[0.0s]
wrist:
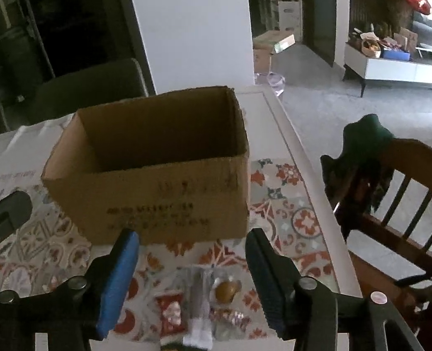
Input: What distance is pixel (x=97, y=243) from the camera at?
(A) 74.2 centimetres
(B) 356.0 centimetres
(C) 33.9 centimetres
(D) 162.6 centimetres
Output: C
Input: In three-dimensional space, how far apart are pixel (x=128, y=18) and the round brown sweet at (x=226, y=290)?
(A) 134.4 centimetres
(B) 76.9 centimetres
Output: A
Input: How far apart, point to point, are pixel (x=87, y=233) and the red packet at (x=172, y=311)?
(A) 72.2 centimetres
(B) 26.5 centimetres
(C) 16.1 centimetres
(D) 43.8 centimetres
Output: C
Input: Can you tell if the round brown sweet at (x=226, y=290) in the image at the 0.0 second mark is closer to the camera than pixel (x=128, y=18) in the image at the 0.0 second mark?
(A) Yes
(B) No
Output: A
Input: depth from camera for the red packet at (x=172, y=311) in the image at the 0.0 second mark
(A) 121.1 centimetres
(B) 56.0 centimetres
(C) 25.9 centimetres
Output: C
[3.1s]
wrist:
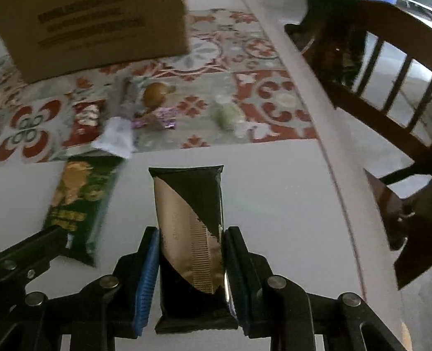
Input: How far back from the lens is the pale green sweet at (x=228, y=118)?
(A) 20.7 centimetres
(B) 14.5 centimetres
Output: A
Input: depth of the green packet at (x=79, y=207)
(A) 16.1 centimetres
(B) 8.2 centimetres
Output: A
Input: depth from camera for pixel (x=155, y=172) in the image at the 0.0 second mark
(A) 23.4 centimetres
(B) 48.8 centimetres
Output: A
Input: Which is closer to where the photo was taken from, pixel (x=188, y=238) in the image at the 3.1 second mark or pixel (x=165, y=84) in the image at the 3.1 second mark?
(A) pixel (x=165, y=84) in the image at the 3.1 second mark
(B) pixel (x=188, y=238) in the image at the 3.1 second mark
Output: B
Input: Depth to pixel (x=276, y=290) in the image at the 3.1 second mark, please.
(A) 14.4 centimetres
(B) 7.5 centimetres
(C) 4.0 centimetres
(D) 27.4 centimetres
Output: B
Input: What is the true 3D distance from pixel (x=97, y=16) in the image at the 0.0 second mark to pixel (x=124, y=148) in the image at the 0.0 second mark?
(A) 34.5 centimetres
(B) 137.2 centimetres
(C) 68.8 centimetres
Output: B
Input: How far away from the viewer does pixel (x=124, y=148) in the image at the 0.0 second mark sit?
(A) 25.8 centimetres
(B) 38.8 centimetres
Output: B
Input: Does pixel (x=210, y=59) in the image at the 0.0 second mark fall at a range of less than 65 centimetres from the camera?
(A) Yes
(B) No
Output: B
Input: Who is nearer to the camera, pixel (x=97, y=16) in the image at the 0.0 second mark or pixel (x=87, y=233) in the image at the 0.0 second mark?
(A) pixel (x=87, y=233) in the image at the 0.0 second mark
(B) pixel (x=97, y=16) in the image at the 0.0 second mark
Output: A
